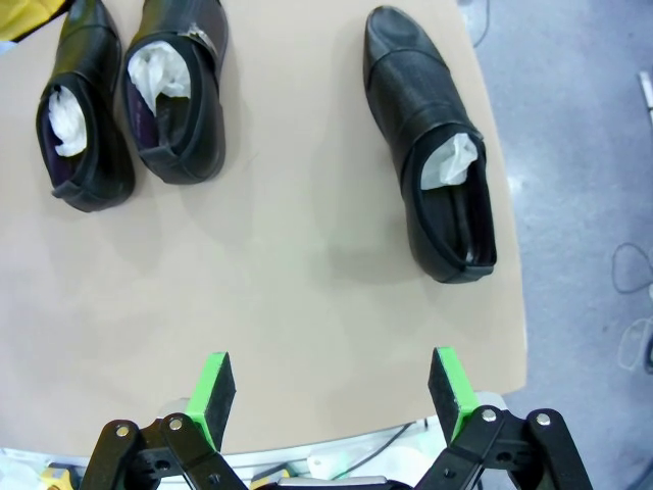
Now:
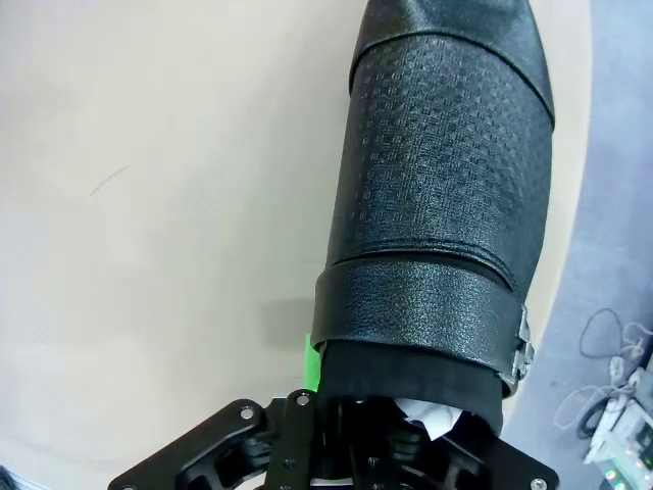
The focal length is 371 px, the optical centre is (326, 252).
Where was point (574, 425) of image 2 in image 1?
[640, 362]
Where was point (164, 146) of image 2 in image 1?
[282, 136]
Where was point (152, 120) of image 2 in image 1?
[273, 126]
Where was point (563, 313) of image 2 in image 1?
[588, 261]
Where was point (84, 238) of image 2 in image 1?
[243, 196]
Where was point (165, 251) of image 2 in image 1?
[294, 187]
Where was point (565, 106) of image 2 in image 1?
[460, 63]
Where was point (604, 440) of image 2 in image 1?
out of view
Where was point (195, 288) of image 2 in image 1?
[314, 202]
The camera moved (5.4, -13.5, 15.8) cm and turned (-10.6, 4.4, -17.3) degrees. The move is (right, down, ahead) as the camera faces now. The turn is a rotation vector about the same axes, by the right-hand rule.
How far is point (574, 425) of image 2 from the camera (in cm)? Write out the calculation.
Match in image 1: (640, 362)
Lens distortion: too large to triangulate
Depth ≈ 143.2 cm
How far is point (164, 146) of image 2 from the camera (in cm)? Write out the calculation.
Match in image 1: (282, 136)
Lens distortion: too large to triangulate
Depth ≈ 15.9 cm
